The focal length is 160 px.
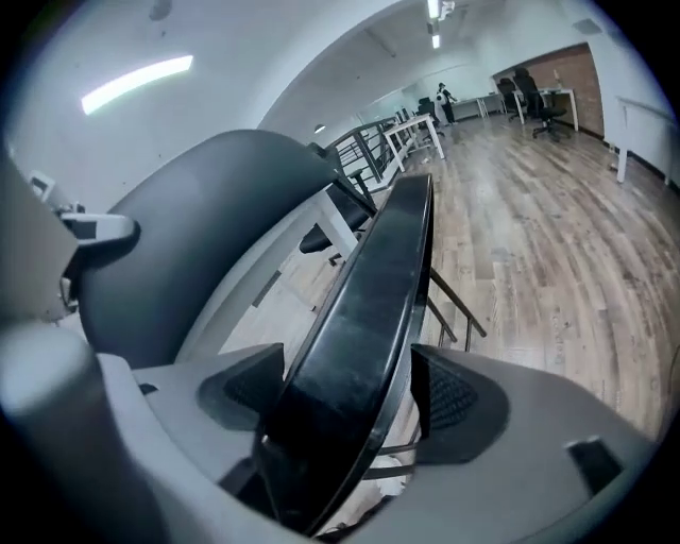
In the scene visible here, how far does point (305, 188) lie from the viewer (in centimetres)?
29.2

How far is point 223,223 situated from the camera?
0.655ft

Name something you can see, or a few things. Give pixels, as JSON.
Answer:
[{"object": "seat panel", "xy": [372, 320]}]

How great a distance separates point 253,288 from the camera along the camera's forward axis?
25.2 centimetres

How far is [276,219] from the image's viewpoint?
26.5cm

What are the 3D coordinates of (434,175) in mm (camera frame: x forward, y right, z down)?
(1799, 1251, -1243)

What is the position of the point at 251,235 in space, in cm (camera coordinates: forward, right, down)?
(23.4, -14.1, -5.3)

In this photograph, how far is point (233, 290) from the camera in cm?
21.9

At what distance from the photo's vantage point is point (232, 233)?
0.690ft

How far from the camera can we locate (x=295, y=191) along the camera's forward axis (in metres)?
0.279

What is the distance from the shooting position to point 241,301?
235mm
